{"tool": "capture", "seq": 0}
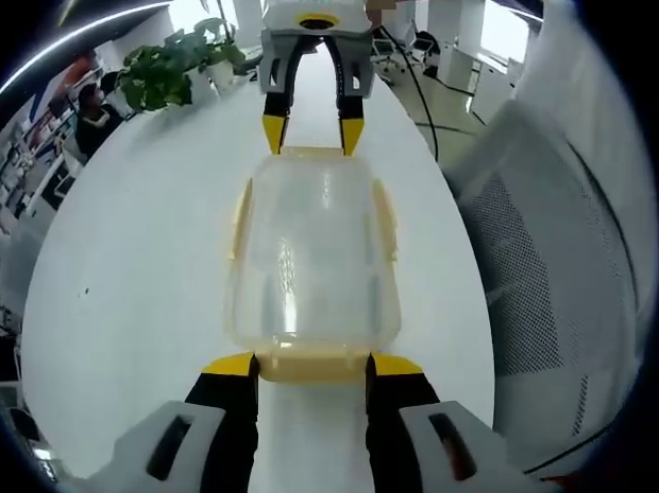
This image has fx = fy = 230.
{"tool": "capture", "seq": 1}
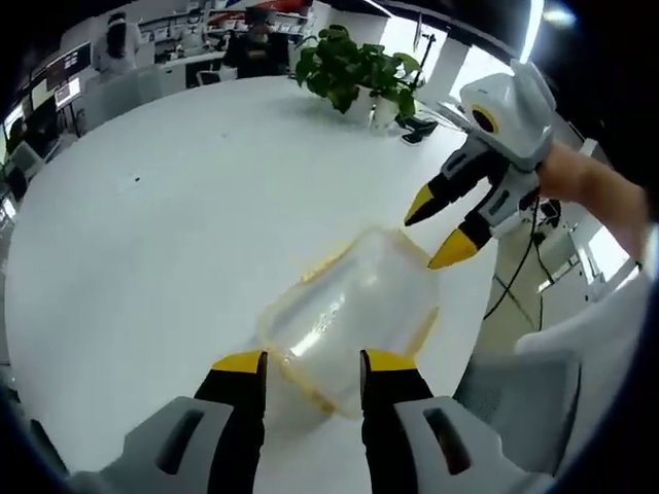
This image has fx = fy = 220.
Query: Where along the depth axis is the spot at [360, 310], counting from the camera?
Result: about 0.245 metres
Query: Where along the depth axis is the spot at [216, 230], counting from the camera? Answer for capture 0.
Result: about 0.265 metres
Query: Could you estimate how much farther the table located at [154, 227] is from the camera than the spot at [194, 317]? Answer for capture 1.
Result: about 0.047 metres
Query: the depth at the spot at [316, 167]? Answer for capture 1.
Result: about 0.383 metres
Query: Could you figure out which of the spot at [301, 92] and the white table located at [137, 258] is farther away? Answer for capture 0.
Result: the spot at [301, 92]
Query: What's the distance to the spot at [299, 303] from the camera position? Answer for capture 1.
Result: about 0.235 metres
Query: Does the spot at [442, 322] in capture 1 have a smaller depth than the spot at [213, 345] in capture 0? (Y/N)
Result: N
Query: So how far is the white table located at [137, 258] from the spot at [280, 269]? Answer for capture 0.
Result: about 0.256 metres
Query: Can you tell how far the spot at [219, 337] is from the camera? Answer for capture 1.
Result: about 0.193 metres
